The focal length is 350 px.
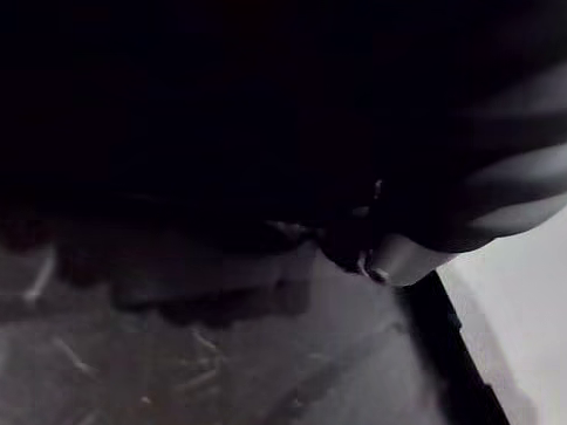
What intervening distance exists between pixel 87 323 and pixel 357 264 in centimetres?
9.3

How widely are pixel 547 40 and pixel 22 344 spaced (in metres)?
0.140

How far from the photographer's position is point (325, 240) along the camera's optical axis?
0.132 meters

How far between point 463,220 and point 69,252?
11.7 centimetres

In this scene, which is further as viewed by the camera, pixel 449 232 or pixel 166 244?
pixel 166 244

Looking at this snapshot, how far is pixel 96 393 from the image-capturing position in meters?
0.105

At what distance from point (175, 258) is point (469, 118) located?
0.109 m

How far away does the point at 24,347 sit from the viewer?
101mm

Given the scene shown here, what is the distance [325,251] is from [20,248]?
3.81 inches

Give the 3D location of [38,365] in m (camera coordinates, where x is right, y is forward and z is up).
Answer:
(-0.069, 0.100, -0.043)

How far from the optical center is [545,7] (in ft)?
0.214

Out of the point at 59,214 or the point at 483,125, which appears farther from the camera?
the point at 59,214

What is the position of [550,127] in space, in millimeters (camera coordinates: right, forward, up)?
(45, 58, 14)

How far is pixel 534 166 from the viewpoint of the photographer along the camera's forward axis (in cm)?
6.2

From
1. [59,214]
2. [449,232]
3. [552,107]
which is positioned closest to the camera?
[552,107]

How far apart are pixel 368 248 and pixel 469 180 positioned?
49 mm

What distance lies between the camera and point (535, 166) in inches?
2.44

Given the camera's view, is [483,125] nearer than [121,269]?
Yes

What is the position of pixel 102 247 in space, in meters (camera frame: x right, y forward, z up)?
(-0.061, 0.124, -0.012)

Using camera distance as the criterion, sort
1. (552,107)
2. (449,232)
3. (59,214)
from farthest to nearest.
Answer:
(59,214) → (449,232) → (552,107)

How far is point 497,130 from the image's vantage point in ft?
0.198

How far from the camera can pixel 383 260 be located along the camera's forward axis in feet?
0.364

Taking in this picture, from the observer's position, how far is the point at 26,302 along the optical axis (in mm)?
106
